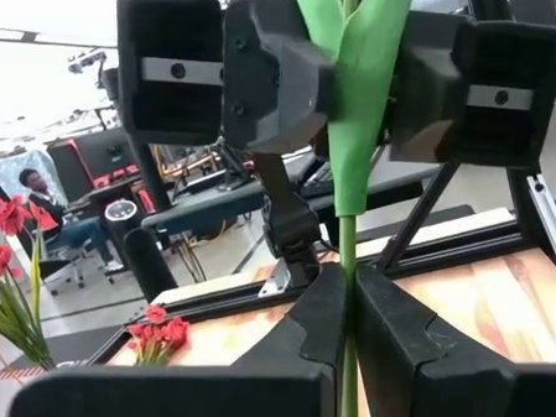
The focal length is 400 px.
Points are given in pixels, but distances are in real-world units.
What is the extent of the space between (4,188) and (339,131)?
19.313 ft

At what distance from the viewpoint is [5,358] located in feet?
11.365

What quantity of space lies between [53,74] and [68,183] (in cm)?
154.9

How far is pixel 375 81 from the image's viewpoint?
0.099 meters

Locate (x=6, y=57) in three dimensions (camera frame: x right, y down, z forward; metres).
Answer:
(-3.087, -1.729, 4.848)

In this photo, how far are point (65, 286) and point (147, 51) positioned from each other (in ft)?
18.897

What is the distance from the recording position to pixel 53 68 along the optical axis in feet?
16.507

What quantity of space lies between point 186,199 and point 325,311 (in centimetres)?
115.3

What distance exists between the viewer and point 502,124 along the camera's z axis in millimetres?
167

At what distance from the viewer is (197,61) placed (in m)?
0.166

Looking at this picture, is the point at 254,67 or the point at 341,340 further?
the point at 254,67

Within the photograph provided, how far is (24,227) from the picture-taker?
0.409 m

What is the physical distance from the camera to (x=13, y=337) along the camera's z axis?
421 mm

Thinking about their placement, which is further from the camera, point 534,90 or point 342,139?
point 534,90

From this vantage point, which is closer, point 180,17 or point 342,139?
point 342,139

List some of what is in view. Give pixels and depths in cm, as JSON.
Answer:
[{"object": "thin green stem", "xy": [348, 248], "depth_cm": 10.5}]

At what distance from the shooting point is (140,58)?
0.164 metres

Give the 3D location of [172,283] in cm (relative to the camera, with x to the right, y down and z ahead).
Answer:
(-43.0, 31.2, 169.5)
